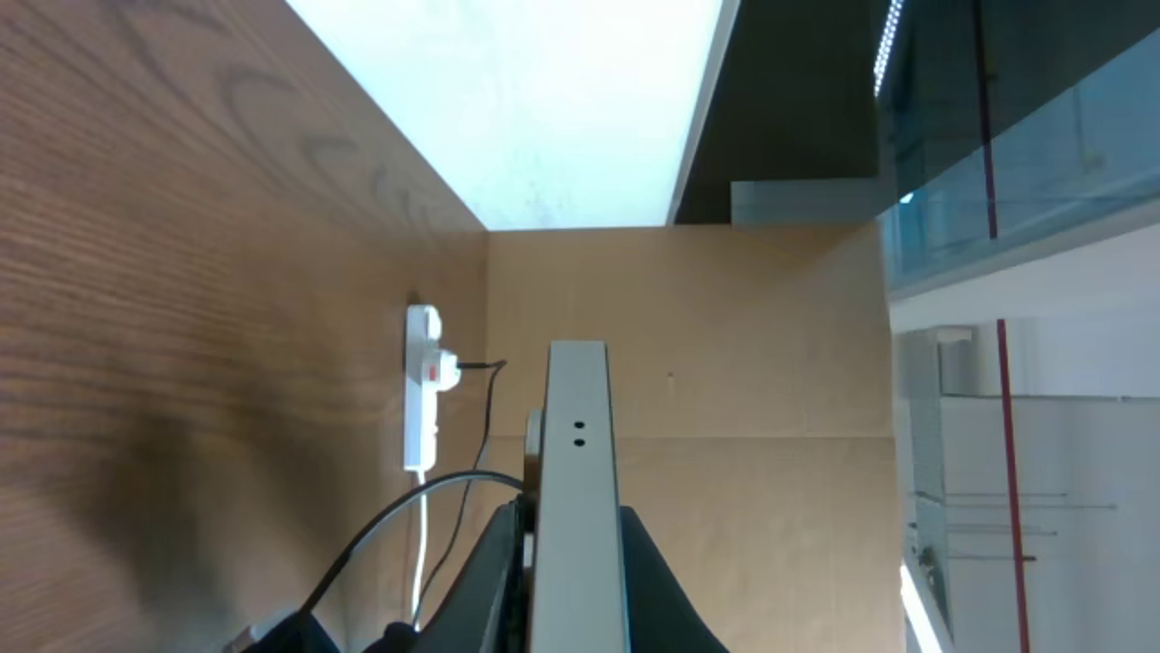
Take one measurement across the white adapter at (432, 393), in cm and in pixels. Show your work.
Real size ≈ 20.5 cm
Endpoints: (432, 307), (432, 467)
Size in pixels = 467 − 307 = 160 px
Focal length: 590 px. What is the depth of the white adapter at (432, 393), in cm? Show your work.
Depth = focal length × real size / size in pixels = 590 × 20.5 / 160 = 75.6 cm
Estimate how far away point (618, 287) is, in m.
1.16
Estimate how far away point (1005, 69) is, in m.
2.32
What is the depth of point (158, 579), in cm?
34.0
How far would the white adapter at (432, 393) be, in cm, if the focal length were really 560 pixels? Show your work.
Depth = focal length × real size / size in pixels = 560 × 20.5 / 160 = 71.8 cm
